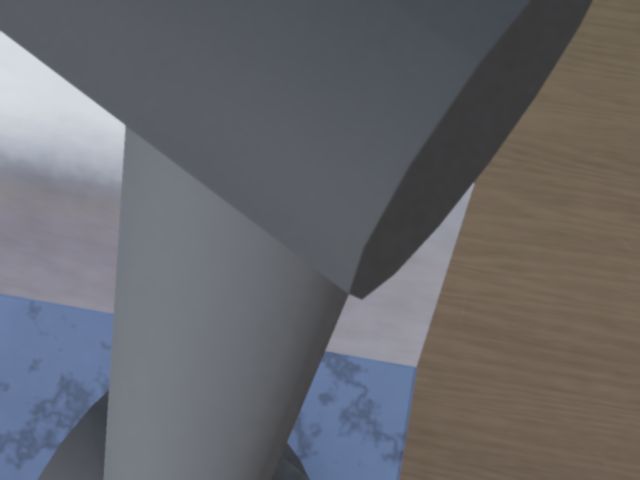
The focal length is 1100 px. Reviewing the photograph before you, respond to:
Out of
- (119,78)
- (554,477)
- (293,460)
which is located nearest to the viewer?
(119,78)

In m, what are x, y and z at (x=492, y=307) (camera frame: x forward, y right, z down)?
(1.325, 0.207, 0.081)

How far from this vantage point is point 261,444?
38.6 centimetres

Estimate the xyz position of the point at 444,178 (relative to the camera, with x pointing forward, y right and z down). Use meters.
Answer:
(0.236, 0.027, -0.013)

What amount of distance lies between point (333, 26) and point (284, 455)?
1.566ft

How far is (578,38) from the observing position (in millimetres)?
1428

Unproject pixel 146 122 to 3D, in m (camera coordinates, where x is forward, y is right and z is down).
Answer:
(0.229, -0.036, -0.024)

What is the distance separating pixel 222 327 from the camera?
302mm

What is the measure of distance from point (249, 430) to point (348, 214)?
0.177 m

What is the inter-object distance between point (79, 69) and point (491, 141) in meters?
0.096

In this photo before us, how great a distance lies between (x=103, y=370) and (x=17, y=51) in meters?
0.244

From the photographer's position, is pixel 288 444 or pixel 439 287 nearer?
pixel 288 444

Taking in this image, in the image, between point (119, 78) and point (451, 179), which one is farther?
point (451, 179)

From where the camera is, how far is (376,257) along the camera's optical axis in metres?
0.226

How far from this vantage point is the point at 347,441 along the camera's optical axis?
68.0 cm

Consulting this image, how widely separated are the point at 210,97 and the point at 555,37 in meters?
0.081

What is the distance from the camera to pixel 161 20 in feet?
0.684

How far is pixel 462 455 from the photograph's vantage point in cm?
127.4

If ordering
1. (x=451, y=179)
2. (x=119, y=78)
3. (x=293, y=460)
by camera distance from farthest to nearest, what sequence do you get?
(x=293, y=460), (x=451, y=179), (x=119, y=78)

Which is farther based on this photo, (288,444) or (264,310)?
(288,444)

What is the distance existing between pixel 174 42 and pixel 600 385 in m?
1.161

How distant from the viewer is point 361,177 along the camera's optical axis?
20.0 cm

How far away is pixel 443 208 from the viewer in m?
0.263
